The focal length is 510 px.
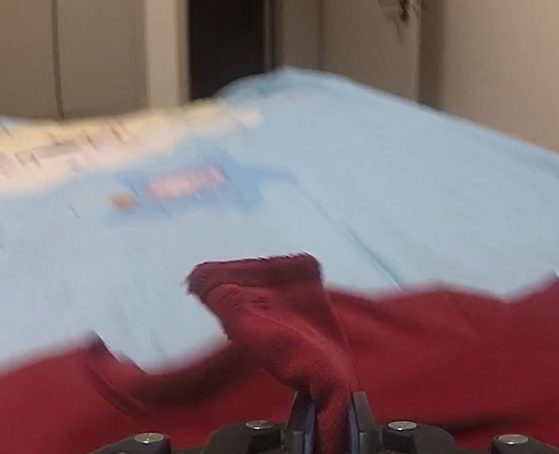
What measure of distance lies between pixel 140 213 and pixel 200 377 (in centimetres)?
37.9

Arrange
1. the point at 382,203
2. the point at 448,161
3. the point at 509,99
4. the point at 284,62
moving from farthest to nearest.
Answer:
the point at 284,62
the point at 509,99
the point at 448,161
the point at 382,203

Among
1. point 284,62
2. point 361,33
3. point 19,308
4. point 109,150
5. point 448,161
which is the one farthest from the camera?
point 284,62

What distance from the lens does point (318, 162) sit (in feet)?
2.28

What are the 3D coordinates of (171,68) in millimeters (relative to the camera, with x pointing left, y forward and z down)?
(590, 2614, -860)

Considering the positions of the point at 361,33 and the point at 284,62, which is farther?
the point at 284,62

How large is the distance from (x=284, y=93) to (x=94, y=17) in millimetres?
1678

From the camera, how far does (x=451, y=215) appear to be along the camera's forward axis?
1.635 ft

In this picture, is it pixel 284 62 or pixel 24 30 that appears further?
pixel 284 62

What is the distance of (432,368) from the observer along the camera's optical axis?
0.24 metres

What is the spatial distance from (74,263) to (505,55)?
2.03 m

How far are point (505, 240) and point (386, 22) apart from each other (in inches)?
78.32

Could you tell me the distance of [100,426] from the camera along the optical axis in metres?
0.21

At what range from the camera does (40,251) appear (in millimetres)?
492

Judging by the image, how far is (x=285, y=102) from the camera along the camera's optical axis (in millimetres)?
1170

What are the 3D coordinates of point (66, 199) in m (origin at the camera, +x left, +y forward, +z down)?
(0.295, 0.660, -0.044)

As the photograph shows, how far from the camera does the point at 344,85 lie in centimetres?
117.3

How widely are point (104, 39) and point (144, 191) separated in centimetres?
217.1

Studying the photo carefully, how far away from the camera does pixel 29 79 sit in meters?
2.41

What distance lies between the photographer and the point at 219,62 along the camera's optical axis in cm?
410.2

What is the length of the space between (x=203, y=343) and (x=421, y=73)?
2599 mm

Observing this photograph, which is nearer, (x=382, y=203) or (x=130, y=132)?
(x=382, y=203)

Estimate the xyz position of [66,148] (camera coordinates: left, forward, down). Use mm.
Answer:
(466, 1036, -179)
